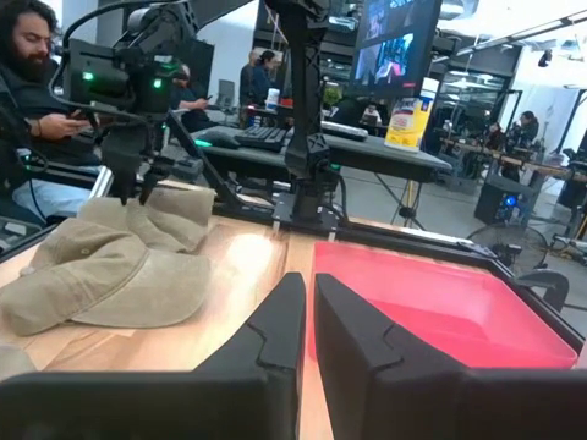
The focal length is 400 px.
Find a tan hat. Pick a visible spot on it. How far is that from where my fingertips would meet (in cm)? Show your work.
Where the fingertips would meet: pixel (312, 289), depth ≈ 10.9 cm
Tan hat: pixel (169, 221), depth ≈ 58.4 cm
Ahead = object depth − fingertip depth = 58.4 − 10.9 = 47.5 cm
Right of the fingertips ≈ -16.5 cm
Down from the fingertips ≈ -1.9 cm
Distance = √(ahead² + right² + down²) = √(47.5² + (-16.5)² + (-1.9)²) = 50.3 cm
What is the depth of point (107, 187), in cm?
71.0
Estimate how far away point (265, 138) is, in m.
1.266
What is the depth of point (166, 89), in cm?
52.0
